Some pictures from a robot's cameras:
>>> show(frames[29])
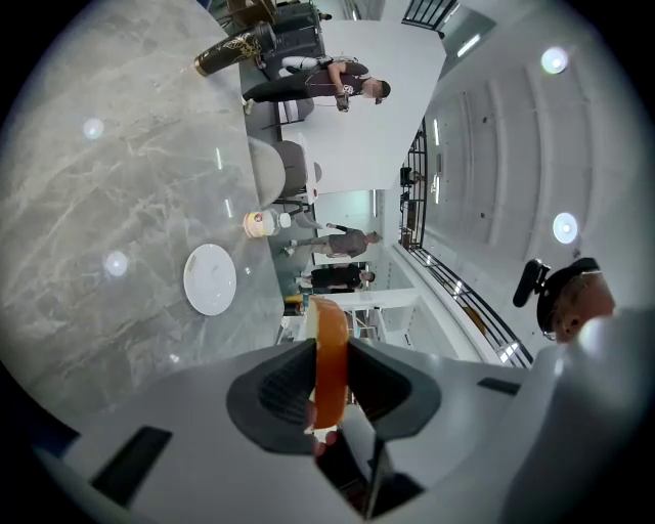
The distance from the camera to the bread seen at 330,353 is 0.3 feet.
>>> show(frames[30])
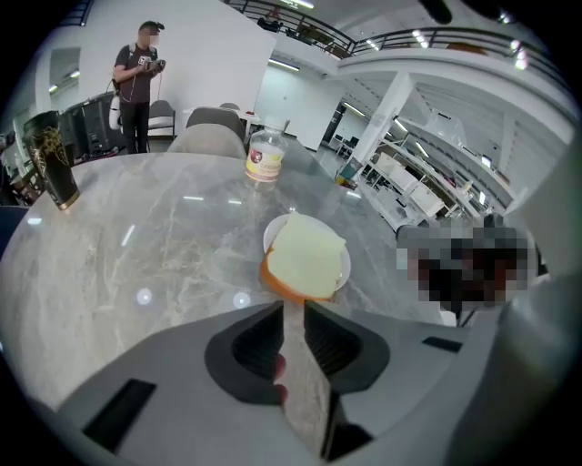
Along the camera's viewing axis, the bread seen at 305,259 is 0.6 feet out.
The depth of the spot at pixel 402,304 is 0.7 feet.
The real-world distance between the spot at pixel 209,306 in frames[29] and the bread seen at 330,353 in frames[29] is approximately 1.0 feet.
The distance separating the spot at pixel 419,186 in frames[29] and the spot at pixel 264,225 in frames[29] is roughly 17.4 feet.
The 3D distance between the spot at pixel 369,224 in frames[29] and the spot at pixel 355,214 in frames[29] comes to 2.1 feet.
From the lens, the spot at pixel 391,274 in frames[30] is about 0.9 feet away.
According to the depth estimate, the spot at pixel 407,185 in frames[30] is 4.3 feet from the camera.
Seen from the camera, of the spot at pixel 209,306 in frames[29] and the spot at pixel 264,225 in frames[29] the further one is the spot at pixel 264,225 in frames[29].
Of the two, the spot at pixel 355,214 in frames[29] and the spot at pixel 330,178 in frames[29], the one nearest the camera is the spot at pixel 330,178 in frames[29].
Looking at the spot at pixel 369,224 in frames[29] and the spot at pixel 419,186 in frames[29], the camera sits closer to the spot at pixel 419,186 in frames[29].
